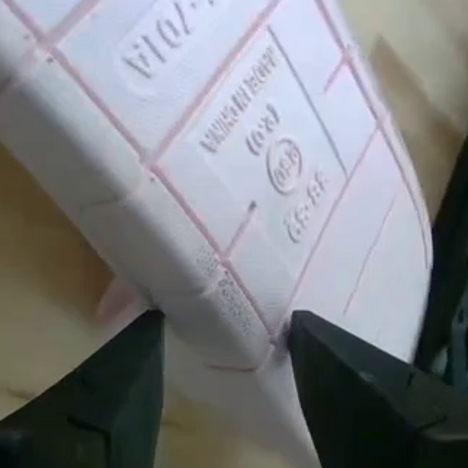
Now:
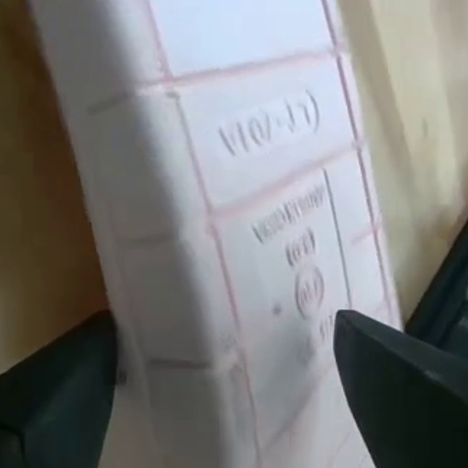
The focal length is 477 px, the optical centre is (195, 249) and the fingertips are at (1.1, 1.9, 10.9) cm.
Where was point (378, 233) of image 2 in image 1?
[353, 59]
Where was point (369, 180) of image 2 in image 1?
[329, 4]
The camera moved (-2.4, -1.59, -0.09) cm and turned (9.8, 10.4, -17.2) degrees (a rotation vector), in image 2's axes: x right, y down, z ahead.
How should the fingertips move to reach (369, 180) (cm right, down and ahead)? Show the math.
In image 1: (329, 4)
Lens distortion: small
Without the rotation = (329, 4) rotated by (-9.8, -10.4, 17.2) degrees = (283, 139)
Disparity in x = 283 - 369 = -86 px
Pixels from centre = 283 - 195 = 88 px
Depth = (focal length * move right - pixels from centre * move ahead) / disparity = (477 * (-2.4) - 88 * (-0.09)) / (-86) = (-1144.8 - (-7.92)) / (-86) = -1136.88 / (-86) = 13.2 cm
Right of the camera = (x - centre x) * depth / focal length = (369 - 195) * 13.2 / 477 = 4.8 cm
Down from the camera = (y - centre y) * depth / focal length = (180 - 249) * 13.2 / 477 = -1.9 cm
From the fingertips = (right, down, depth) - fingertips = (4.8, -1.9, 13.2) - (1.1, 1.9, 10.9) = (3.7, -3.8, 2.3) cm
Between the fingers? no
